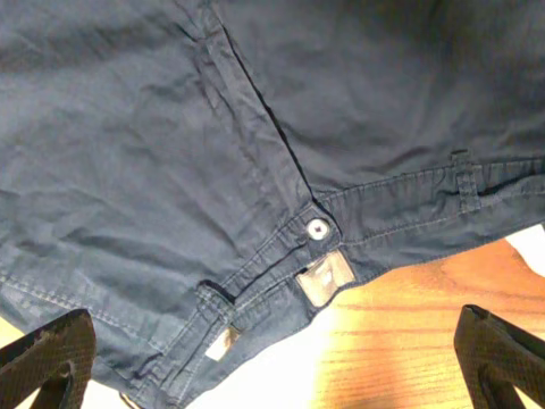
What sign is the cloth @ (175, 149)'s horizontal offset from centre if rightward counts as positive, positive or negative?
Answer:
negative
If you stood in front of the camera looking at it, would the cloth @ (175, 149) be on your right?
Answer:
yes
